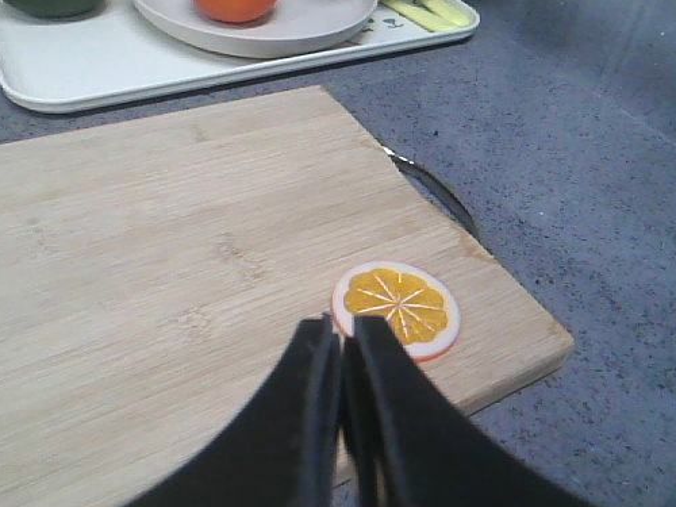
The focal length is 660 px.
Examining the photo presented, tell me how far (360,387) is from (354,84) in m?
0.401

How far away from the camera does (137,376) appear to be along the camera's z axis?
0.267 m

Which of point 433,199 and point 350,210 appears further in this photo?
point 433,199

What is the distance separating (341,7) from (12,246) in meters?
0.358

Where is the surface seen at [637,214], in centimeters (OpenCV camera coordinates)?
(18.2, -2.4, 40.4)

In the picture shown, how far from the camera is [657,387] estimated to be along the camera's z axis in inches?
12.30

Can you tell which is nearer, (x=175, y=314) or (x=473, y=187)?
(x=175, y=314)

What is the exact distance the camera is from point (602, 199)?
411 millimetres

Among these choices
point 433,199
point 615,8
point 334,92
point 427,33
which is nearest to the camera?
point 433,199

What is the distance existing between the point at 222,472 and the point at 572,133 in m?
0.441

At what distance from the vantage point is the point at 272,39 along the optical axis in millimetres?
451

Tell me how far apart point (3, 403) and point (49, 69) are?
266 mm

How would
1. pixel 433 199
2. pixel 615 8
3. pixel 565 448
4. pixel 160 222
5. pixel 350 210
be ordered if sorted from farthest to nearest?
pixel 615 8 > pixel 433 199 > pixel 350 210 > pixel 160 222 > pixel 565 448

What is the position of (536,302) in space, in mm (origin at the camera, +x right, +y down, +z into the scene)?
(94, 23, 319)

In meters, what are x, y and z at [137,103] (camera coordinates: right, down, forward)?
(-0.131, -0.098, 0.428)

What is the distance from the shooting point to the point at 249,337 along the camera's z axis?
0.286 m

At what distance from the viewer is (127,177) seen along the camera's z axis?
1.151ft

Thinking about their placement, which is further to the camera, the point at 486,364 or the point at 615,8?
the point at 615,8

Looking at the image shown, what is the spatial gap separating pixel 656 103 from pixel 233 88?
323mm

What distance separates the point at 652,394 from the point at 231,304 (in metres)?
0.195

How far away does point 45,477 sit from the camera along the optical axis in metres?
0.236

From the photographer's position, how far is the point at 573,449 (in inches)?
11.18

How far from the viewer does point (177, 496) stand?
7.0cm
